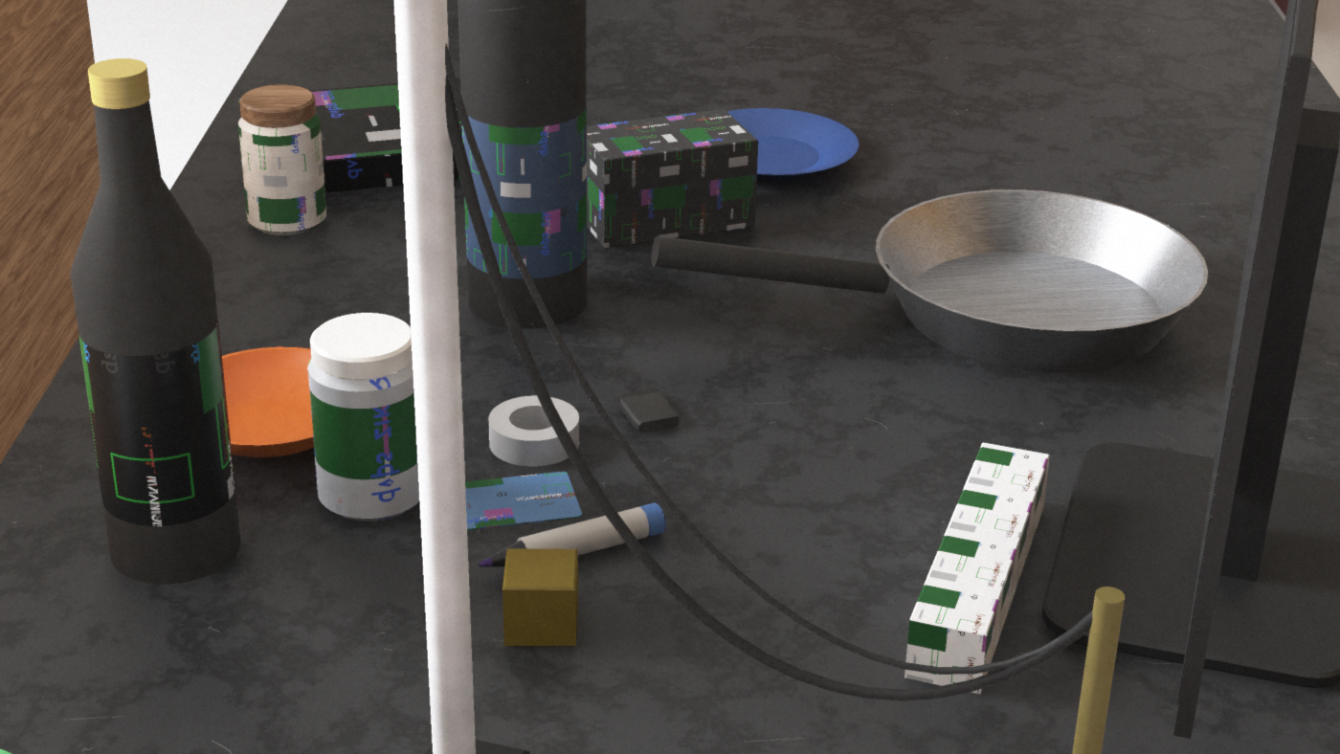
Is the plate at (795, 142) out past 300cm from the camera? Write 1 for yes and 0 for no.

0

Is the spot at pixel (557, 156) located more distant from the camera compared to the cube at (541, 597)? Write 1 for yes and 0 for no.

1

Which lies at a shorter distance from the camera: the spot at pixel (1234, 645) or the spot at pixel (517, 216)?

the spot at pixel (1234, 645)

